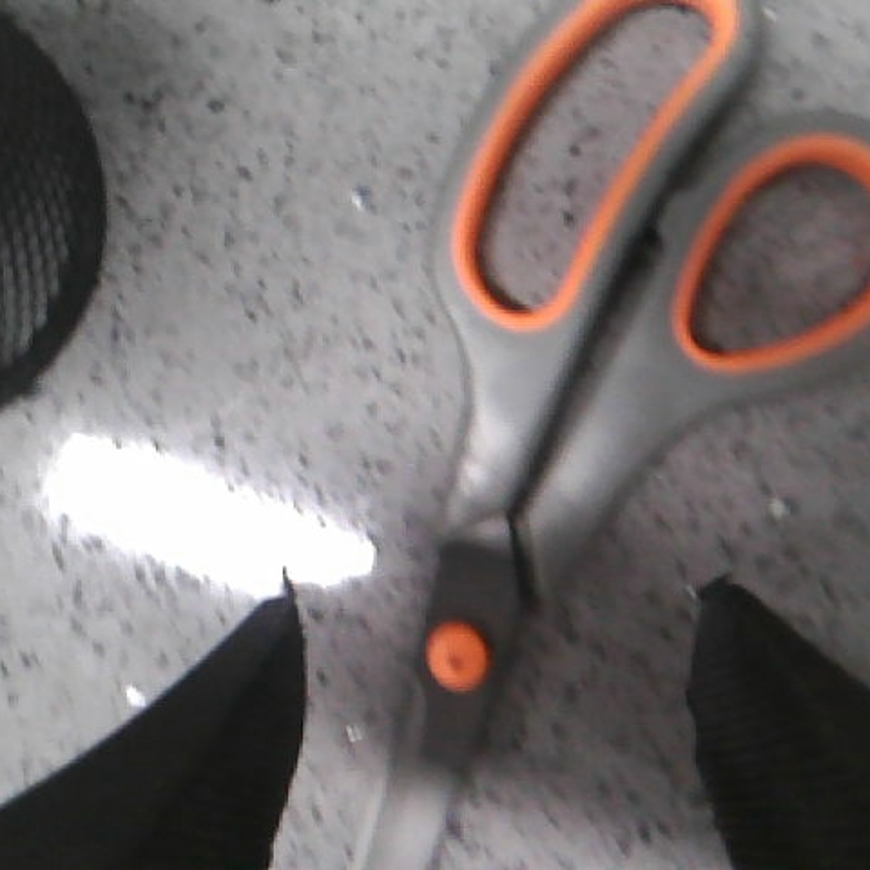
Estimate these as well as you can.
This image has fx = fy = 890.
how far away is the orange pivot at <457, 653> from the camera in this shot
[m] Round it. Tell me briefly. Estimated at 0.15 metres.
